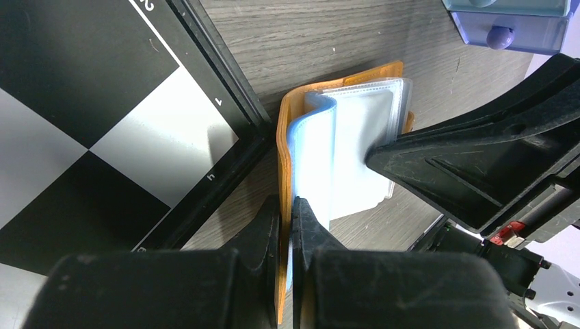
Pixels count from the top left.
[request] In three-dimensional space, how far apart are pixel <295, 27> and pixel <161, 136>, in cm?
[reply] 8.5
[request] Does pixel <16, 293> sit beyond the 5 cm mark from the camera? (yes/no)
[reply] yes
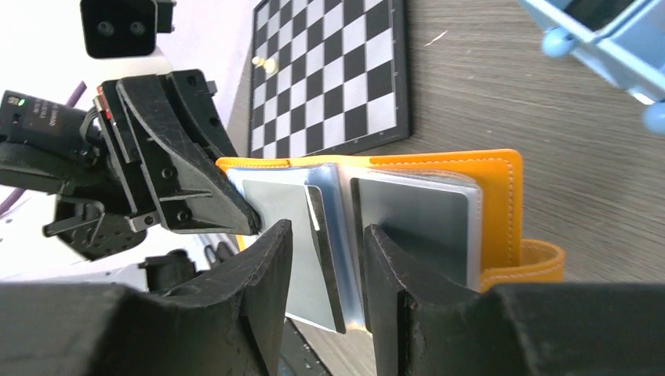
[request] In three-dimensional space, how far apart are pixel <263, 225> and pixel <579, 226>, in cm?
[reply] 20.8
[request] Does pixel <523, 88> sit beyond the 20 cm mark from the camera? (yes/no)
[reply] yes
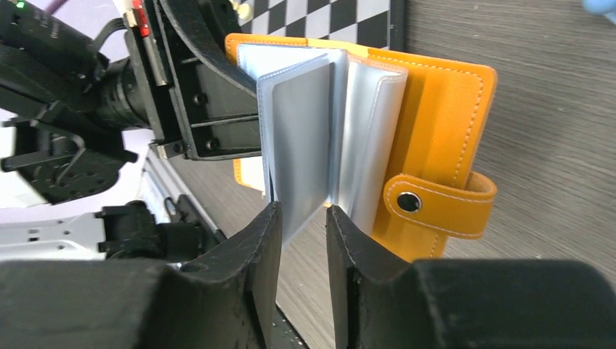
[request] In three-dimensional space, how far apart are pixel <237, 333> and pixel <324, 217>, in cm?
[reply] 28.6
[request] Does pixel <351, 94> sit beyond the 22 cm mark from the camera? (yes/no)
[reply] no
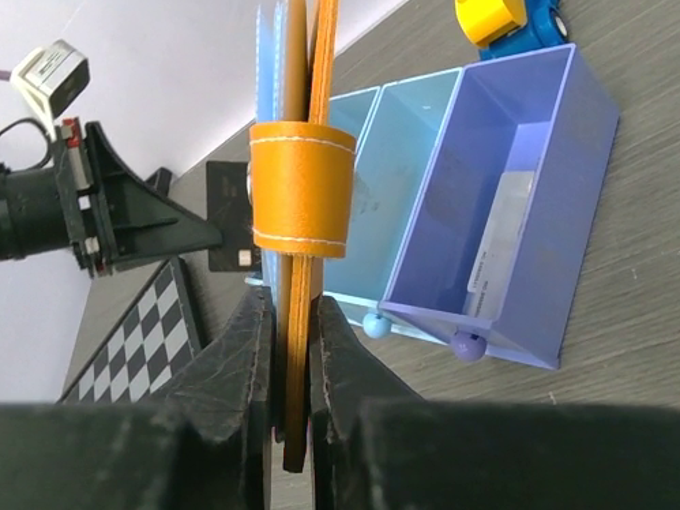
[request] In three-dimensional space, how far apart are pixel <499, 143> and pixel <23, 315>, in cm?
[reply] 80.7
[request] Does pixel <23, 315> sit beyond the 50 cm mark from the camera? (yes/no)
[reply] yes
